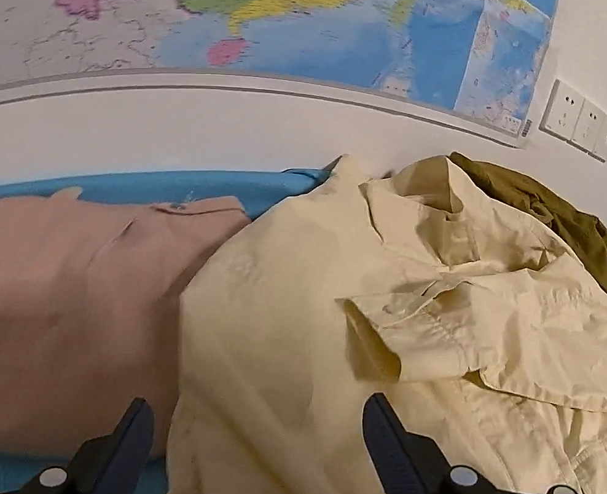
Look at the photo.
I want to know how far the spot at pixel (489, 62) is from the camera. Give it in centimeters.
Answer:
38.2 cm
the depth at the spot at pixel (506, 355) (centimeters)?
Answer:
26.8 cm
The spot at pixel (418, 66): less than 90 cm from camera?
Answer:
yes
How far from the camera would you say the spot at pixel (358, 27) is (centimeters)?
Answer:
32.9 cm
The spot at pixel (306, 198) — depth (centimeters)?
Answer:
34.0 cm
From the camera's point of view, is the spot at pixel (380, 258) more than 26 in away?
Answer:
no
